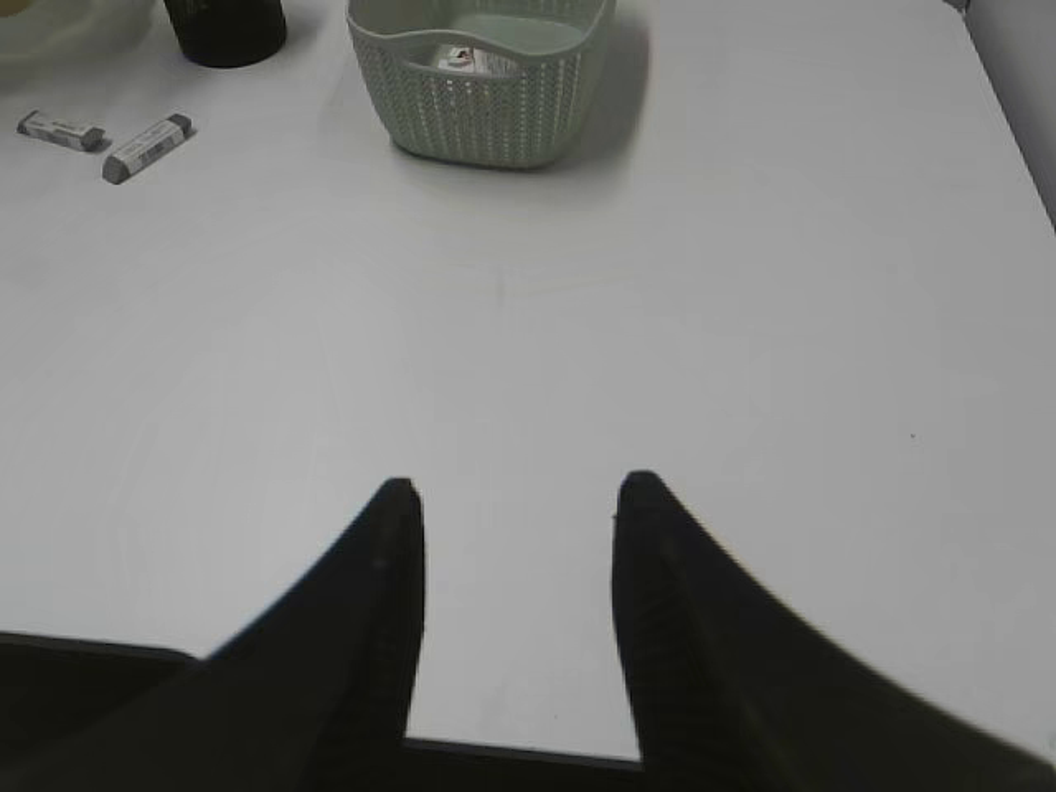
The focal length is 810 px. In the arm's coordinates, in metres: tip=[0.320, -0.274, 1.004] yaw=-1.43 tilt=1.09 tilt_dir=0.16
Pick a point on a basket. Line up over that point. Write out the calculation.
Basket: at (485, 83)
Where the gripper would land: below the image
Error right in the image: about -0.020 m
Error up in the image: about 0.349 m
Image right, in the arm's axes = (cos(yaw), sin(yaw)) = (cos(-1.43), sin(-1.43)) = (0.140, -0.990)
Image up, in the arm's axes = (-sin(yaw), cos(yaw)) = (0.990, 0.140)
Move = error right * image right + error up * image up = -0.020 * (0.140, -0.990) + 0.349 * (0.990, 0.140) = (0.343, 0.069) m
Target = tip + move = (0.320, -0.274) + (0.343, 0.069) = (0.663, -0.205) m
Distance to move = sqrt(0.343^2 + 0.069^2) = 0.350 m
Lined up already (within 0.02 m)? 0.350 >= 0.02, so no
